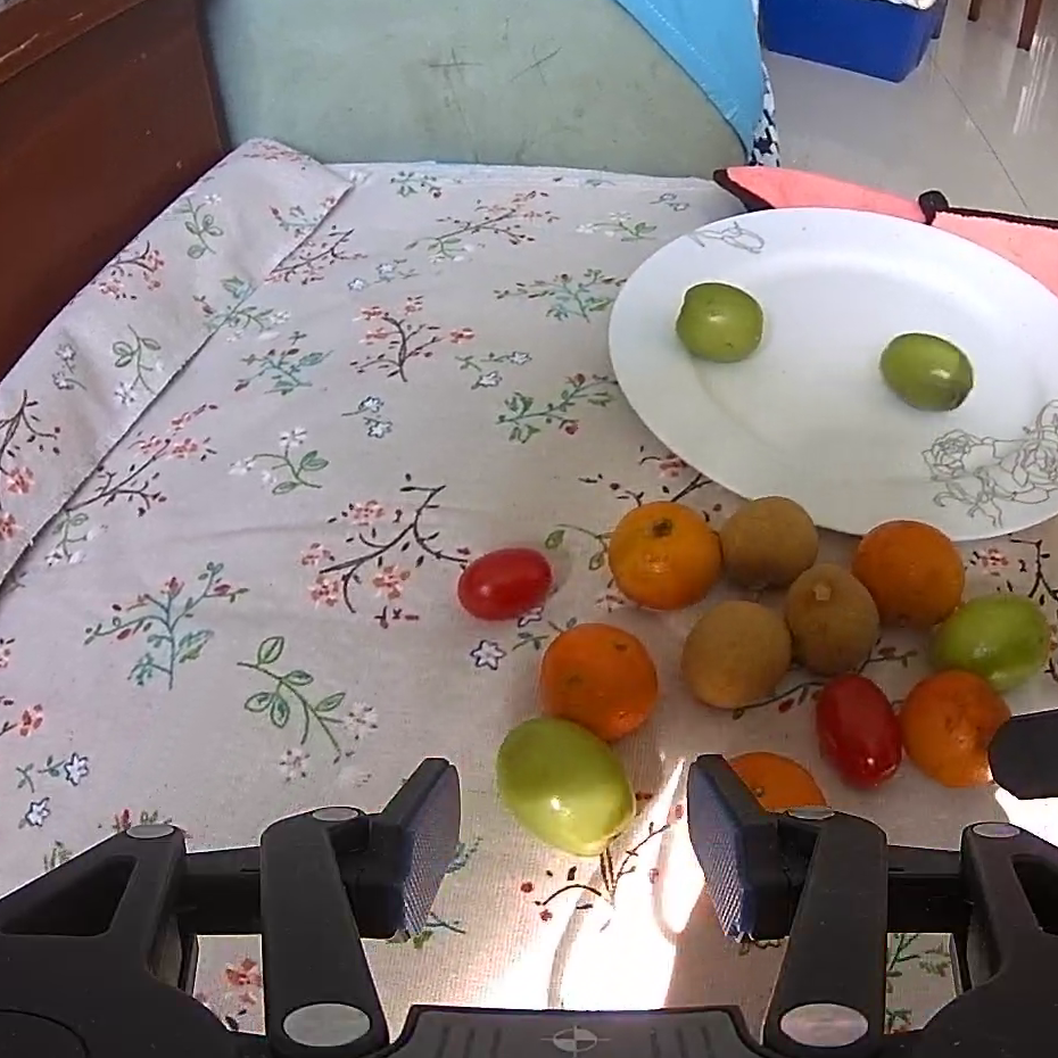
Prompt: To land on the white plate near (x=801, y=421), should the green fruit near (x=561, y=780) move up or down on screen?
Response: up

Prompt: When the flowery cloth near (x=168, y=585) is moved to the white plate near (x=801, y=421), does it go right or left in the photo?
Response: right

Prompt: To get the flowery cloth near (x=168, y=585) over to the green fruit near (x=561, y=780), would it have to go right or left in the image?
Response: right

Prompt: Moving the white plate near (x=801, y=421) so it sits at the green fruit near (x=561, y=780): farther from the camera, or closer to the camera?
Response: closer

